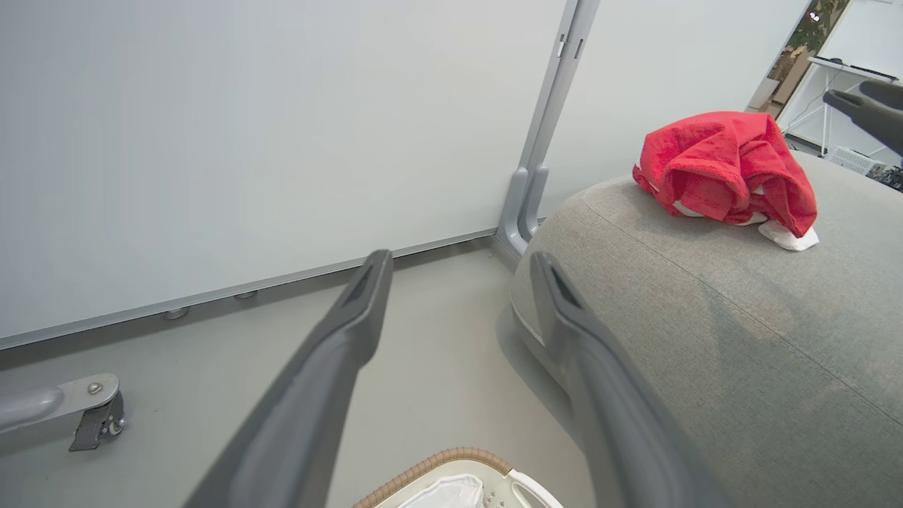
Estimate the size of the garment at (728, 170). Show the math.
Real size ≈ 12.4 cm
Edge pixels: (720, 220), (739, 112)
Size in the image = √((739 − 720)² + (220 − 112)²) = 110 px
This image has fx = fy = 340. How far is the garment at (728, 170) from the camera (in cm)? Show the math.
Distance from the camera = focal length × real size ÷ size in the image = 340 × 12.4 ÷ 110 = 38.3 cm
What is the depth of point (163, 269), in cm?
48.5
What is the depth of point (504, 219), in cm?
82.8
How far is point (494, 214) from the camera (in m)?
0.82
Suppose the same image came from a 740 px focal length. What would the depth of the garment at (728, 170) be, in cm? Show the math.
Distance from the camera = focal length × real size ÷ size in the image = 740 × 12.4 ÷ 110 = 83.4 cm
